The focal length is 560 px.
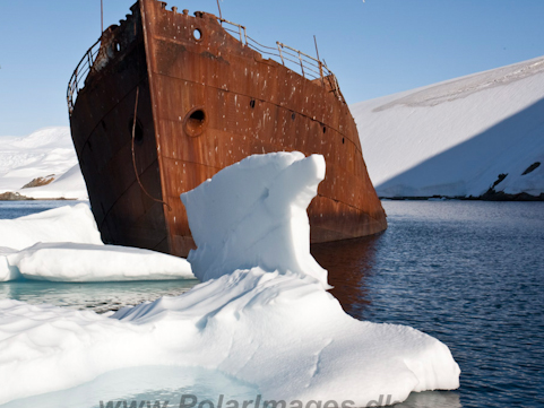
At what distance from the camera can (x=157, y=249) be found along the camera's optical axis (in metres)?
14.8

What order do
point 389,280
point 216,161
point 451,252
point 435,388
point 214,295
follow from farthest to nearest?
point 451,252, point 216,161, point 389,280, point 214,295, point 435,388

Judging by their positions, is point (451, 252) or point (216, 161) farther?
point (451, 252)

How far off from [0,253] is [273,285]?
25.2 ft

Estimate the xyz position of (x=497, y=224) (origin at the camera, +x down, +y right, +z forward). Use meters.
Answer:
(1.04, 11.53, 29.33)

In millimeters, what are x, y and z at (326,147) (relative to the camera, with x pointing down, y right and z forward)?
(-1838, 1759, 18407)

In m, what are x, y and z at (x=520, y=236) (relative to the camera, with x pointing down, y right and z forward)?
(1.29, 9.76, 22.49)

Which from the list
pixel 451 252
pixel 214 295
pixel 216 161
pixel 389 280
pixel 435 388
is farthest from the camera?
pixel 451 252

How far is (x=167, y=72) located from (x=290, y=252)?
706cm

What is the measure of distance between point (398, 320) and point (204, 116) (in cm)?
793

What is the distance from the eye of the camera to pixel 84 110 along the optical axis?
16.4 metres

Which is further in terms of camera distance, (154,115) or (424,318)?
(154,115)

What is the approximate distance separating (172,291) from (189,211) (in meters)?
1.65

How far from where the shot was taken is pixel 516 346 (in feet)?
24.0

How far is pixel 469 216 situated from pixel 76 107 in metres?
27.4

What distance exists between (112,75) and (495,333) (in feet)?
36.9

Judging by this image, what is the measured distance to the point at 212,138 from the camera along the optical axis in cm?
1463

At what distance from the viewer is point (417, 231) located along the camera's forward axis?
26.1 m

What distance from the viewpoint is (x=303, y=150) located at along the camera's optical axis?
17179 millimetres

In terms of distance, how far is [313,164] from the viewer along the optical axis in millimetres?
7830

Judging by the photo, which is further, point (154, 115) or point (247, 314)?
point (154, 115)

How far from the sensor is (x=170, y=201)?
46.2ft

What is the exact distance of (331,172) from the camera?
18758mm
